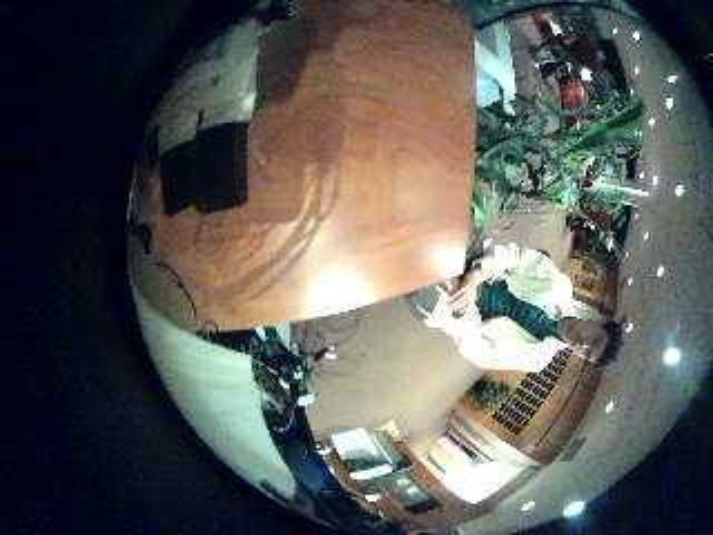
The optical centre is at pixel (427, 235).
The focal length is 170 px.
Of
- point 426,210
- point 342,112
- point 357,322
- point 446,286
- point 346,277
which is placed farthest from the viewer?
point 357,322

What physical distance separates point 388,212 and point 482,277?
20.53 inches

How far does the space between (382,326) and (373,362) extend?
416mm

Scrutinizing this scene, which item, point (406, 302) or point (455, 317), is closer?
point (455, 317)

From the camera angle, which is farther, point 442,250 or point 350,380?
point 350,380

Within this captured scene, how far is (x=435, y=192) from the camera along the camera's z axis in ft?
0.812

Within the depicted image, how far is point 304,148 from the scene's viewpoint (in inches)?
5.33

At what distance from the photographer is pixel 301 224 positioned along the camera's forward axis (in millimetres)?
153

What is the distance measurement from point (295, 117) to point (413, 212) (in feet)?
0.614

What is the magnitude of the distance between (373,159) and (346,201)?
0.194 feet

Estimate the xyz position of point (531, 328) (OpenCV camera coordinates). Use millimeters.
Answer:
(420, 378, 552)

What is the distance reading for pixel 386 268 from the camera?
228 millimetres

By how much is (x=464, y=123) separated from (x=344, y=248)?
270 millimetres

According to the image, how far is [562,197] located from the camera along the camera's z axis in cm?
57.5

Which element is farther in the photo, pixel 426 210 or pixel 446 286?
pixel 446 286

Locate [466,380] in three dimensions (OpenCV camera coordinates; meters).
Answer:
(0.777, 2.871, 2.608)

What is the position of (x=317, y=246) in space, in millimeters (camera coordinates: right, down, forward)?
(-125, 12, 168)

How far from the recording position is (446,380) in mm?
2084

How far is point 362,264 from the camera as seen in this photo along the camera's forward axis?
205 millimetres

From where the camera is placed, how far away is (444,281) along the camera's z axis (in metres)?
0.536

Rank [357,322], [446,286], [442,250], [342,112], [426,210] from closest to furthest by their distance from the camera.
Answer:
[342,112]
[426,210]
[442,250]
[446,286]
[357,322]

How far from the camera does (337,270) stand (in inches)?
7.38

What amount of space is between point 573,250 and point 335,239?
7.226m
